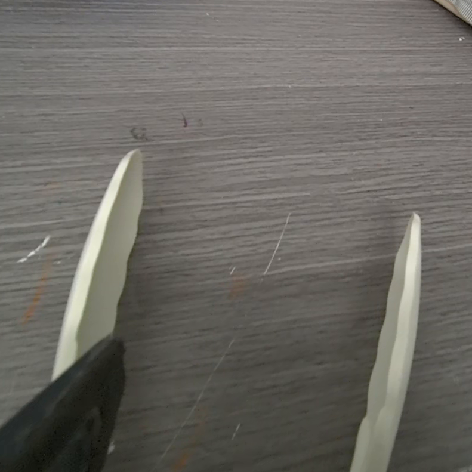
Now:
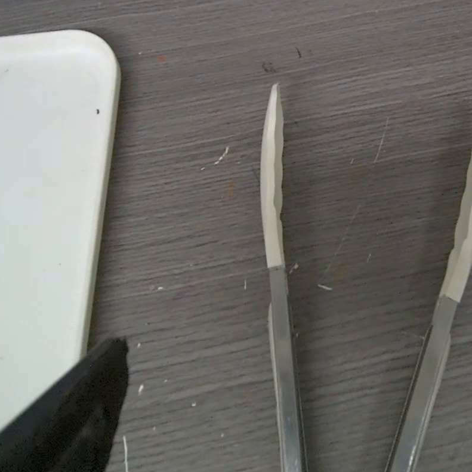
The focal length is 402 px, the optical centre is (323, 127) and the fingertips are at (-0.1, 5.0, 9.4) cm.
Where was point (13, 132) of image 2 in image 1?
out of view
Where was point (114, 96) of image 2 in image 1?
out of view
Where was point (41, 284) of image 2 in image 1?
out of view
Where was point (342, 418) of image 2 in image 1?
out of view
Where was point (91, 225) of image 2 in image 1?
out of view
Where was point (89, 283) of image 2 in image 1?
out of view
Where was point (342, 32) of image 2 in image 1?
[245, 103]
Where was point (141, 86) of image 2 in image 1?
out of view
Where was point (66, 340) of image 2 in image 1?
out of view
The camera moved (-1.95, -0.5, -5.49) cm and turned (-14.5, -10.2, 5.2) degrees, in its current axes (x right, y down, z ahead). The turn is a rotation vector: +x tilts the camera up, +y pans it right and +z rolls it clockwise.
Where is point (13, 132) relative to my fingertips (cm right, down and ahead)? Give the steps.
Match in image 1: out of view, so can't triangulate
Estimated depth: about 23.8 cm
Right of the camera = (x - centre x) * depth / focal length = (13 - 323) * 23.8 / 402 = -18.4 cm
Down from the camera = (y - centre y) * depth / focal length = (132 - 127) * 23.8 / 402 = 0.3 cm
From the fingertips = (right, down, depth) - fingertips = (-18.4, 0.3, 23.8) - (-0.1, 5.0, 9.4) = (-18.3, -4.7, 14.4) cm
Would the fingertips close on that exact spot? no
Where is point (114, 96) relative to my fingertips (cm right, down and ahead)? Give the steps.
Match in image 1: out of view, so can't triangulate
Estimated depth: about 23.7 cm
Right of the camera = (x - centre x) * depth / focal length = (114 - 323) * 23.7 / 402 = -12.3 cm
Down from the camera = (y - centre y) * depth / focal length = (96 - 127) * 23.7 / 402 = -1.8 cm
From the fingertips = (right, down, depth) - fingertips = (-12.3, -1.8, 23.7) - (-0.1, 5.0, 9.4) = (-12.2, -6.8, 14.3) cm
Would the fingertips close on that exact spot? no
